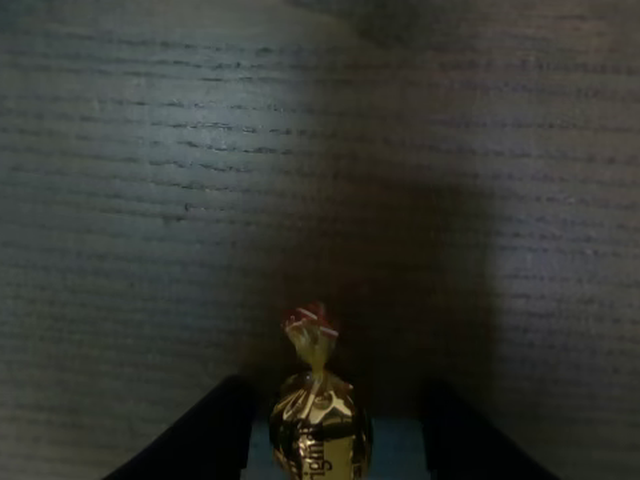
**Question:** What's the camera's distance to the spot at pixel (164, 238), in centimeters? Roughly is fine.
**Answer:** 10

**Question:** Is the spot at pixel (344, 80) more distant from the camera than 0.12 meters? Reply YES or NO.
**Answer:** NO

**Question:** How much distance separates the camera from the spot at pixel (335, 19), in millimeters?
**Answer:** 84

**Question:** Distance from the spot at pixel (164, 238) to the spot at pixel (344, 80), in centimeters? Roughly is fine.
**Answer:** 5

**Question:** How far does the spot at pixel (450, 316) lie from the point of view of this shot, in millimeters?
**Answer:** 95

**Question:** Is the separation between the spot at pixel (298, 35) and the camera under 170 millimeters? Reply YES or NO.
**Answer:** YES

